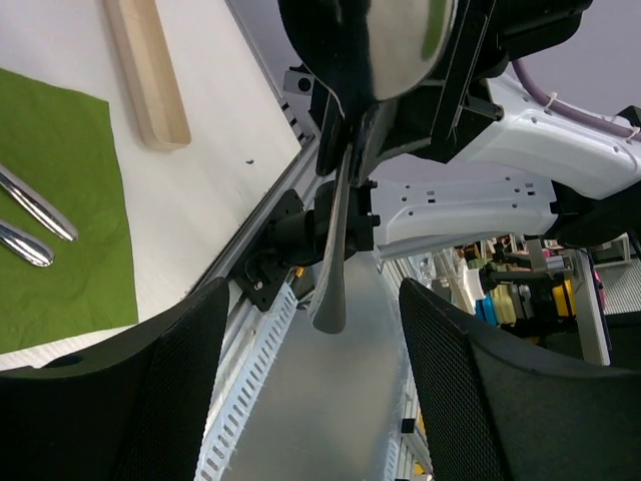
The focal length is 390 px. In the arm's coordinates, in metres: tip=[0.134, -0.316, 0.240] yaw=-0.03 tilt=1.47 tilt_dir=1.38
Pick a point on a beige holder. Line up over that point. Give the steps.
Beige holder: pixel (136, 27)
Where the gripper would land: (22, 362)
Error right in the picture ≈ -0.011 m, ignoring height (the point only appears right of the landing spot because of the viewpoint)
Error up in the picture ≈ 0.335 m
Picture right, in the arm's axes = (cos(yaw), sin(yaw)) = (cos(-0.03), sin(-0.03)) = (1.000, -0.030)
Picture up, in the arm's axes = (-sin(yaw), cos(yaw)) = (0.030, 1.000)
Move = error right × picture right + error up × picture up = -0.011 × (1.000, -0.030) + 0.335 × (0.030, 1.000) = (-0.001, 0.335) m
Target = tip + move = (0.134, -0.316) + (-0.001, 0.335) = (0.133, 0.019) m
Length of the move = √((-0.001)² + 0.335²) = 0.335 m
Already lined up (within 0.02 m)? 0.335 ≥ 0.02, so no
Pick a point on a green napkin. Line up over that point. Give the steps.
Green napkin: pixel (56, 139)
Where the gripper would land: (22, 362)
Error right in the picture ≈ -0.033 m, ignoring height (the point only appears right of the landing spot because of the viewpoint)
Error up in the picture ≈ 0.166 m
Picture right, in the arm's axes = (cos(yaw), sin(yaw)) = (cos(-0.03), sin(-0.03)) = (1.000, -0.030)
Picture up, in the arm's axes = (-sin(yaw), cos(yaw)) = (0.030, 1.000)
Move = error right × picture right + error up × picture up = -0.033 × (1.000, -0.030) + 0.166 × (0.030, 1.000) = (-0.028, 0.167) m
Target = tip + move = (0.134, -0.316) + (-0.028, 0.167) = (0.106, -0.149) m
Length of the move = √((-0.028)² + 0.167²) = 0.169 m
Already lined up (within 0.02 m)? 0.169 ≥ 0.02, so no
